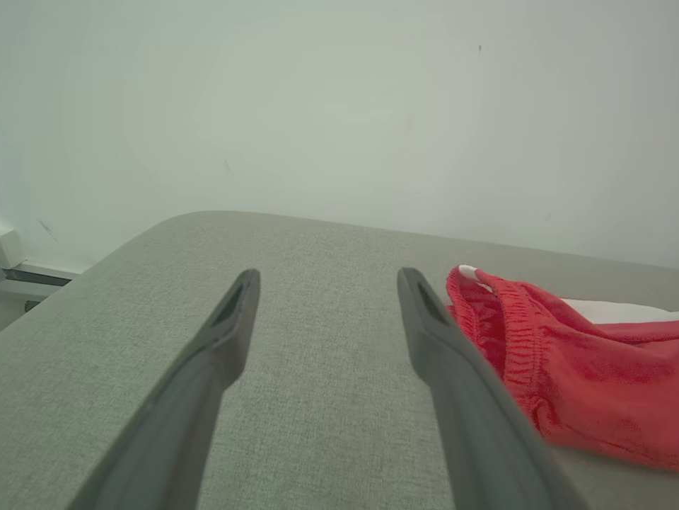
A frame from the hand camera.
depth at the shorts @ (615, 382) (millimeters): 209
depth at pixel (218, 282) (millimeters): 327
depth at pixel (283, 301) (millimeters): 304
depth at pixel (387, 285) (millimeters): 336
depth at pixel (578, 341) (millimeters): 212
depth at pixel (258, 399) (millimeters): 219
